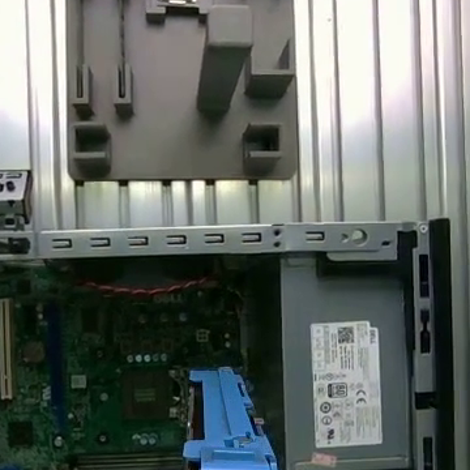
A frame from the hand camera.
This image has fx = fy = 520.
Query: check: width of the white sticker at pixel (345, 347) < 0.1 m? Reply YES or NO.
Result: YES
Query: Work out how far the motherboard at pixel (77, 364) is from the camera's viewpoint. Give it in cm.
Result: 45.3 cm
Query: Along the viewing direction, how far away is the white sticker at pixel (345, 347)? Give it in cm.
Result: 32.1 cm
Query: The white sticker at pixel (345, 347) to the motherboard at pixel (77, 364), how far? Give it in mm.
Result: 239 mm
